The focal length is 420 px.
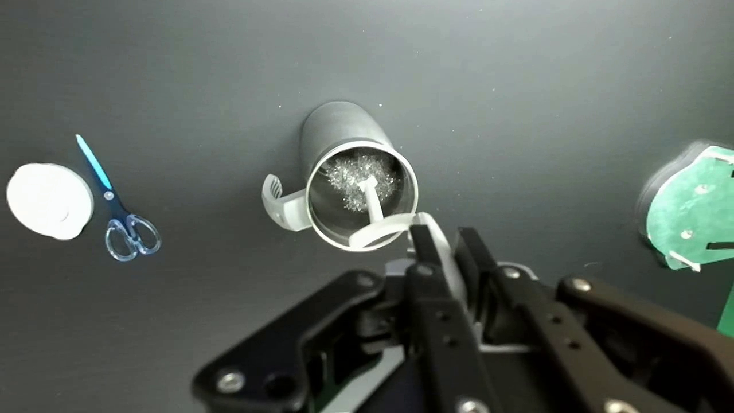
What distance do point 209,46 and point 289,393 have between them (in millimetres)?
472

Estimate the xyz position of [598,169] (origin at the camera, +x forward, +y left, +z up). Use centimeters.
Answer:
(59.4, -32.4, 5.5)

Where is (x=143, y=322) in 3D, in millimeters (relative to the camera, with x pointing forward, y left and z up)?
(580, 312, -157)

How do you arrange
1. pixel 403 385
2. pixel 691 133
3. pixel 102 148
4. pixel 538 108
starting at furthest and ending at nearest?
pixel 691 133 > pixel 538 108 > pixel 102 148 > pixel 403 385

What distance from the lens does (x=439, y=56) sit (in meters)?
0.51

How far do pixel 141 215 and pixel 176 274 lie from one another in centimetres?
9.0

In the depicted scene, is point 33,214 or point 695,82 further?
point 695,82

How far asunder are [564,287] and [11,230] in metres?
0.63

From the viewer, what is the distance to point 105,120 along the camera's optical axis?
19.05 inches

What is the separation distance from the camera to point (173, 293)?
1.874ft

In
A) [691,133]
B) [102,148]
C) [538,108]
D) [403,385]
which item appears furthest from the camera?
[691,133]

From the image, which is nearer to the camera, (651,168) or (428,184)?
(428,184)

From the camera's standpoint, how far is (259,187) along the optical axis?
1.756 ft

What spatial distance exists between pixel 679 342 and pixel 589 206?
1.883 feet

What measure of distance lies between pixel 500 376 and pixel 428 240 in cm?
7.0

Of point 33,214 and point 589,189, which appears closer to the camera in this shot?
point 33,214

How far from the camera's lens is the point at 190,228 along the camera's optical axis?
1.778 feet

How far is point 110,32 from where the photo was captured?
454 mm

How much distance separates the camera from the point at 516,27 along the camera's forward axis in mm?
511

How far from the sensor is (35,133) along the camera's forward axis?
479 mm

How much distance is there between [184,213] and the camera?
53.4cm

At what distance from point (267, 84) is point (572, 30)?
38.0cm

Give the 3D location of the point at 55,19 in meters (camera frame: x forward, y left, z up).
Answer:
(0.443, 0.330, 0.200)
